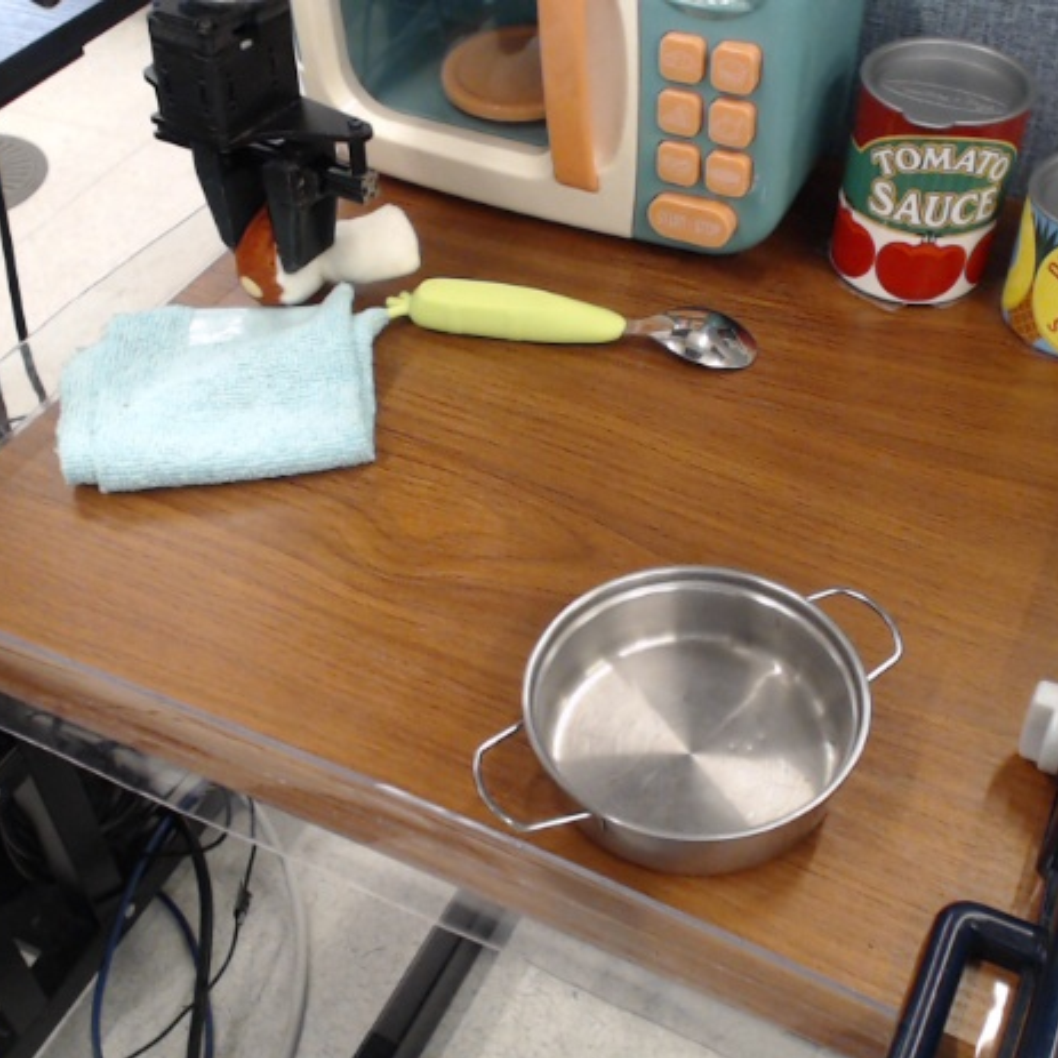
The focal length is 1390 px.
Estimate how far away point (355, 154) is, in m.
0.516
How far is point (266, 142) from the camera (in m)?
0.538
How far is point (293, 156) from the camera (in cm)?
52.3
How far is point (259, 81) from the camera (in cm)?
50.4
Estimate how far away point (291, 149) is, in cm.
52.6
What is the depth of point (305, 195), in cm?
53.0
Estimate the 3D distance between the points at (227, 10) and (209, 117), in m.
0.037
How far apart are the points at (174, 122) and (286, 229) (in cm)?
5.8
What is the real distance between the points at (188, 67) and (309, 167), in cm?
5.8
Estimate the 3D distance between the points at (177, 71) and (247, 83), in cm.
2.4
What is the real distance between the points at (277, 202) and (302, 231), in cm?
1.5
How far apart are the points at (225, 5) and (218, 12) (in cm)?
0.6
